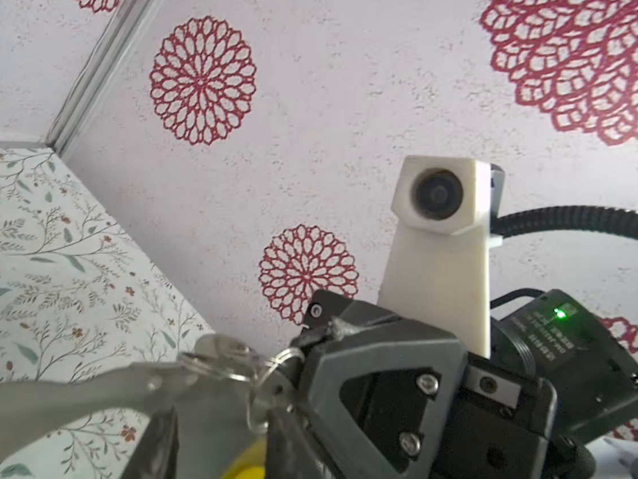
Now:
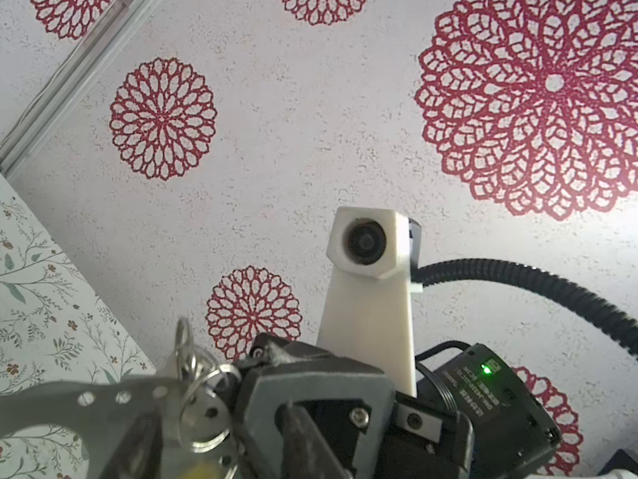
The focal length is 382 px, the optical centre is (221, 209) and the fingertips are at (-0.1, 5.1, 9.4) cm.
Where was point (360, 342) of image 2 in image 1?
[428, 301]
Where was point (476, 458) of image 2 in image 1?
[556, 420]
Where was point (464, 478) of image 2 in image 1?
[544, 446]
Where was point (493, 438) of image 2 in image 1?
[568, 384]
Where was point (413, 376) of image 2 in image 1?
[487, 336]
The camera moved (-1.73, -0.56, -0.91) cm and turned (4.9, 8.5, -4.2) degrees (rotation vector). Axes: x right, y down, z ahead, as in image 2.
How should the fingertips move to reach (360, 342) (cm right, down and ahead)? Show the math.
Match in image 1: (428, 301)
Lens distortion: small
Corrected for the turn = (428, 301) rotated by (-4.9, -8.5, 4.2) degrees = (356, 342)
Disparity in x = 356 - 360 = -4 px, too small to triangulate
Depth ≈ 19.4 cm
Right of the camera ≈ 7.1 cm
Down from the camera ≈ 6.3 cm
From the fingertips = (right, down, depth) - fingertips = (7.1, 6.3, 19.4) - (-0.1, 5.1, 9.4) = (7.2, 1.2, 10.0) cm
Between the fingers? no
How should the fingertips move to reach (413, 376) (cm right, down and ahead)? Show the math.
Match in image 1: (487, 336)
Lens distortion: small
Corrected for the turn = (487, 336) rotated by (-4.9, -8.5, 4.2) degrees = (407, 377)
Disparity in x = 407 - 413 = -6 px, too small to triangulate
Depth ≈ 18.0 cm
Right of the camera ≈ 9.1 cm
Down from the camera ≈ 7.4 cm
From the fingertips = (right, down, depth) - fingertips = (9.1, 7.4, 18.0) - (-0.1, 5.1, 9.4) = (9.2, 2.3, 8.6) cm
Between the fingers? no
